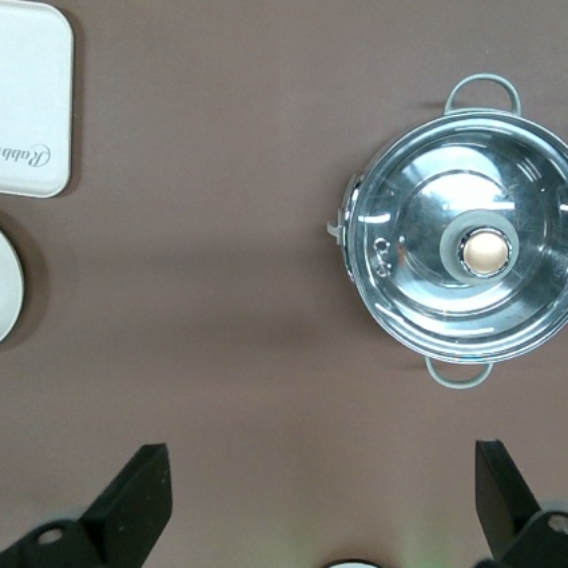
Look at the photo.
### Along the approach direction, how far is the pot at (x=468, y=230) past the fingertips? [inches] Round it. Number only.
11

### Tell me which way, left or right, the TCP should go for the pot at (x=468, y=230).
right

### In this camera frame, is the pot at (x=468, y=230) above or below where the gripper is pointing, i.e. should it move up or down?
up

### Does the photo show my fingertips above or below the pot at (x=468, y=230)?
below

